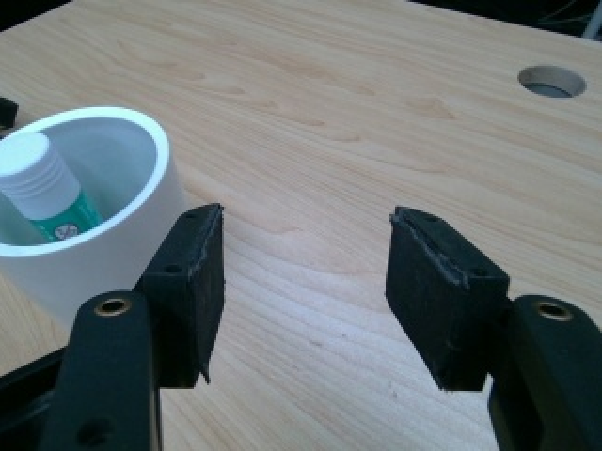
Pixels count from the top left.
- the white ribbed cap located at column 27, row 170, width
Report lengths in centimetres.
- 2.4 cm
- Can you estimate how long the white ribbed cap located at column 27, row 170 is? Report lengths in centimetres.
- 3.4 cm
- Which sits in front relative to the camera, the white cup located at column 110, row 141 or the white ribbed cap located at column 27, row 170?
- the white ribbed cap
